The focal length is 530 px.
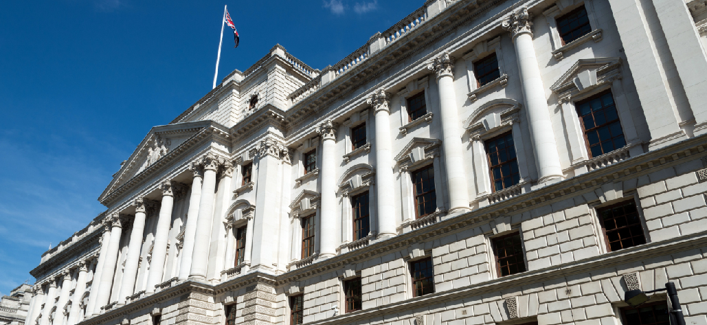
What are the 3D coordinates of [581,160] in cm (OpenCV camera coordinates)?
(829, -8, 1941)

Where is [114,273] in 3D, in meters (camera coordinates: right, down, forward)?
(-19.23, 8.89, 41.65)

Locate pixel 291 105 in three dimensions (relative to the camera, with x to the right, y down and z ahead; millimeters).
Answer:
(-4036, -3713, 34054)

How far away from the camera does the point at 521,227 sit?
19808 mm

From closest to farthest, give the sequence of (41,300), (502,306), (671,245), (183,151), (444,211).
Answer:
(671,245)
(502,306)
(444,211)
(183,151)
(41,300)

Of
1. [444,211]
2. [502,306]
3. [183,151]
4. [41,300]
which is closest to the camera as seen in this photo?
[502,306]

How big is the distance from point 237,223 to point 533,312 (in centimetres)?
1958

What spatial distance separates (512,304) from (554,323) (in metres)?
1.54

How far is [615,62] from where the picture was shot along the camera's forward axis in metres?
19.8

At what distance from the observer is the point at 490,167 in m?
22.5

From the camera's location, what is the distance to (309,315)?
25.9 metres

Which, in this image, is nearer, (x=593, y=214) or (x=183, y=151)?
(x=593, y=214)

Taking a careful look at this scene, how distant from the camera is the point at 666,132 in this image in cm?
1740

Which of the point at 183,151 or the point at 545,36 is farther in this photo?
the point at 183,151

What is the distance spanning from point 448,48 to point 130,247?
1090 inches

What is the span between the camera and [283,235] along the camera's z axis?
30186mm

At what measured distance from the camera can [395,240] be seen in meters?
23.3

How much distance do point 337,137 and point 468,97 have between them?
893 cm

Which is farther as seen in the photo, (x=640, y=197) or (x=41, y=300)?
(x=41, y=300)

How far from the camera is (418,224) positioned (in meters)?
23.5

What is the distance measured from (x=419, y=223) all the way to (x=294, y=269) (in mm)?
7977

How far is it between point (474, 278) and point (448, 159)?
17.9 ft

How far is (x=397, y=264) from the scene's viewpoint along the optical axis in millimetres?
23194
